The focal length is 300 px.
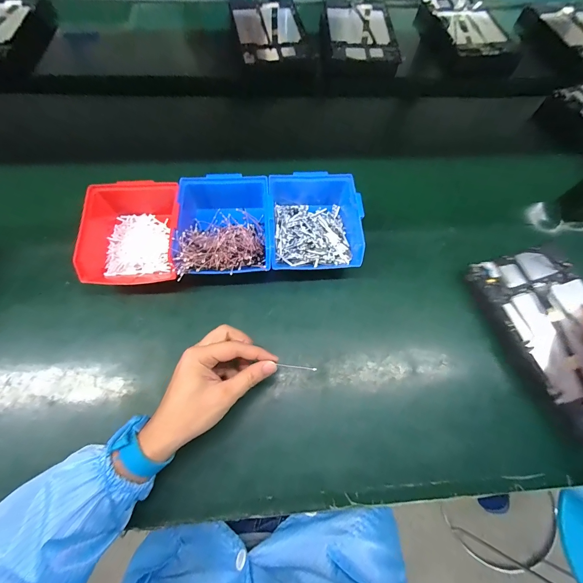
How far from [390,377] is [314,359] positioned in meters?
0.10

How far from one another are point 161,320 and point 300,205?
269mm

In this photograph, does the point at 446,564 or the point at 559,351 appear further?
the point at 446,564

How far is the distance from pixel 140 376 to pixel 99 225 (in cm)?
21.0

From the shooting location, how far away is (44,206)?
1.826 ft

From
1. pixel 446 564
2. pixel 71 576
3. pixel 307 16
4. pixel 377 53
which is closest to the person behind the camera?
pixel 71 576

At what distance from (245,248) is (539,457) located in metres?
0.44

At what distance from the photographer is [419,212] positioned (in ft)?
1.70

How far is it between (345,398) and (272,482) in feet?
0.41

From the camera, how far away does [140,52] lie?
2.879ft

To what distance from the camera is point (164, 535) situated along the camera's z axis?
45.5 cm

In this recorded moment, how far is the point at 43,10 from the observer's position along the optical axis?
2.079ft

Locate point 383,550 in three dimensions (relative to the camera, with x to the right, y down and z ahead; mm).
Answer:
(133, 373, 432)

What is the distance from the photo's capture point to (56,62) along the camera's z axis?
68.9 cm

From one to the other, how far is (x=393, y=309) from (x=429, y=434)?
160 millimetres

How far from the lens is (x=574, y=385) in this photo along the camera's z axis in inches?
14.39

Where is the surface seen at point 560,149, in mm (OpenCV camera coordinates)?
(539, -286, 590)

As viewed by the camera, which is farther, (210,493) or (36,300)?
(36,300)

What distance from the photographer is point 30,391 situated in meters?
0.36

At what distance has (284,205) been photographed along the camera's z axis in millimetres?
466

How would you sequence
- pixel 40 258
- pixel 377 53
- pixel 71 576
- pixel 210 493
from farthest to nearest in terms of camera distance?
pixel 377 53 → pixel 40 258 → pixel 210 493 → pixel 71 576

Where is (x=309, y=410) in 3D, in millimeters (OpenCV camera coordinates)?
(22, 145, 364)
